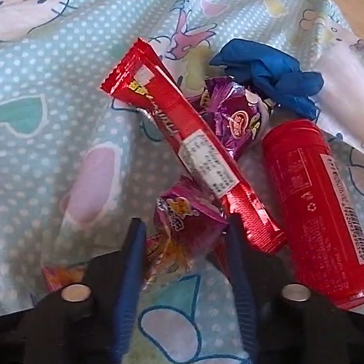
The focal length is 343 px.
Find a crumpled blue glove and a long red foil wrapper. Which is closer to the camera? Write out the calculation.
Crumpled blue glove: pixel (270, 76), depth ~ 18.6 cm
Long red foil wrapper: pixel (192, 145), depth ~ 13.7 cm
Compare the depths: 13.7 < 18.6
Closer: long red foil wrapper
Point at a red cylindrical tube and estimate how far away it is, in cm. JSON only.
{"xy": [317, 206], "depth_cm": 13.5}
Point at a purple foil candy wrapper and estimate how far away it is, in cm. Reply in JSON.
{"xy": [234, 123], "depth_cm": 16.3}
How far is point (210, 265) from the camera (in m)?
0.132
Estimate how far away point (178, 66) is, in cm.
20.8
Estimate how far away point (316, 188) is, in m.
0.140
